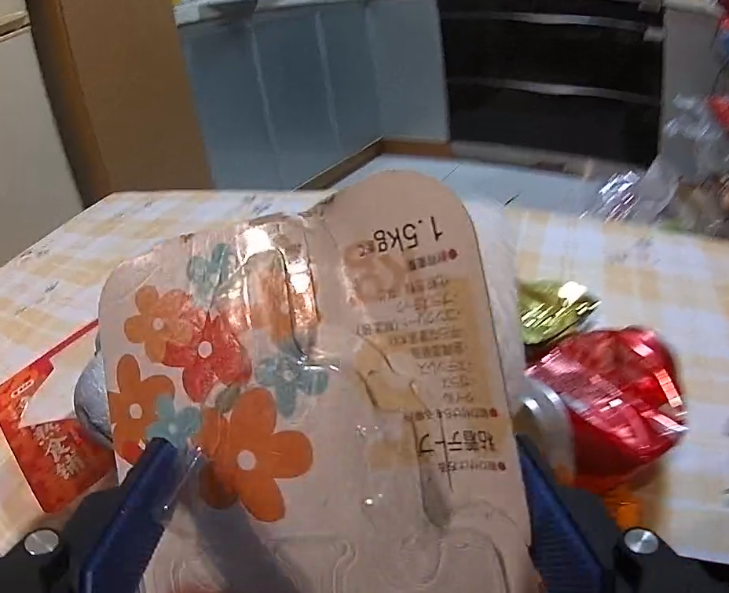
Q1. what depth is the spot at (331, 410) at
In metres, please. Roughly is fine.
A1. 0.11 metres

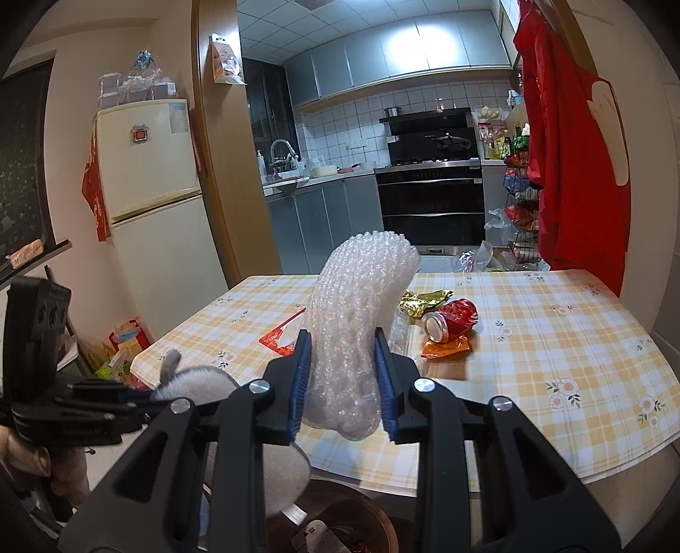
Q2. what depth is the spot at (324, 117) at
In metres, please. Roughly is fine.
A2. 2.64 metres

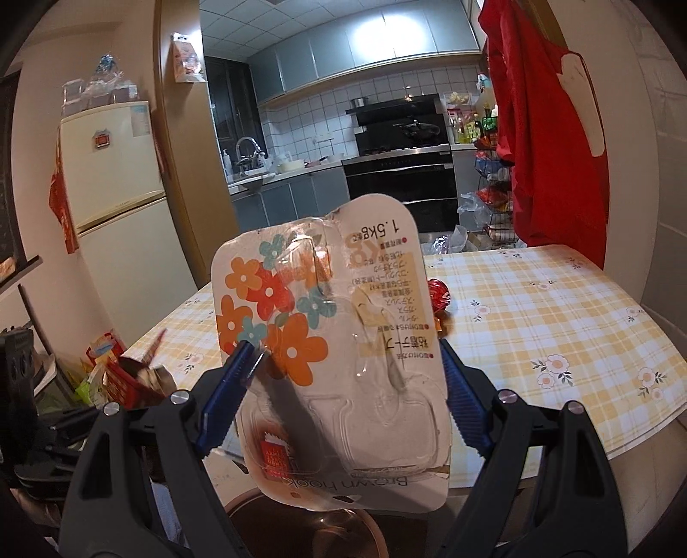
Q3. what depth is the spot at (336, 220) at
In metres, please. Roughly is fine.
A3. 0.11 metres

